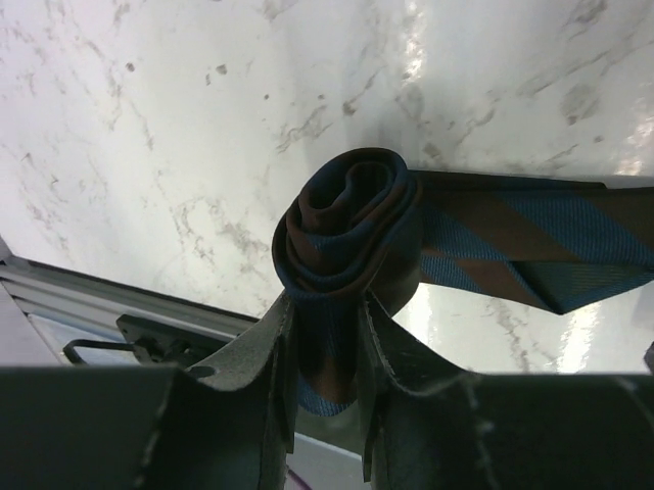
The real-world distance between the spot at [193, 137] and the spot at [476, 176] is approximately 16 cm.
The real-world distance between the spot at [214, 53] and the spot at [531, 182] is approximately 16 cm.
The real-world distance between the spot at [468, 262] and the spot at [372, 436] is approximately 13 cm.
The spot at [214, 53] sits 20 cm from the camera.
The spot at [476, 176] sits 18 cm from the camera.
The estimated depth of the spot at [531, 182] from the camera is 17 cm.
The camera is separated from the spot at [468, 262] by 20 cm.
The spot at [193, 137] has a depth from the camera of 24 cm.
